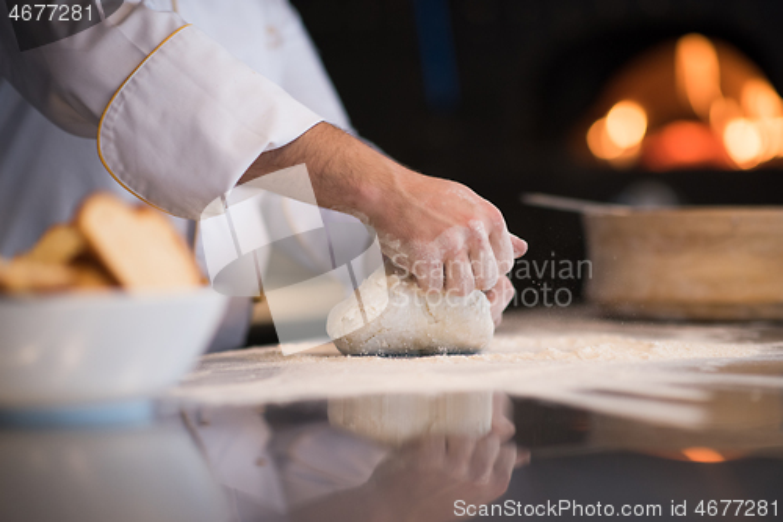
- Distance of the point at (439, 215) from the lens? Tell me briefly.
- 40.0 in.
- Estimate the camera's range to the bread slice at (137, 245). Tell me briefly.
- Around 27.7 in.
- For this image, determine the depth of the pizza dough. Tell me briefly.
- Around 42.5 in.
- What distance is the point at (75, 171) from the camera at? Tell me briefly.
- The depth is 49.5 in.
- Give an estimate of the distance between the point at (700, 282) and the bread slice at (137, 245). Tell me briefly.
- roughly 36.2 in
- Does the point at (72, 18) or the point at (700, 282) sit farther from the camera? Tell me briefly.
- The point at (700, 282), I'd say.
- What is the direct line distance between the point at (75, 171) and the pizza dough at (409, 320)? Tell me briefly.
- ~18.0 in
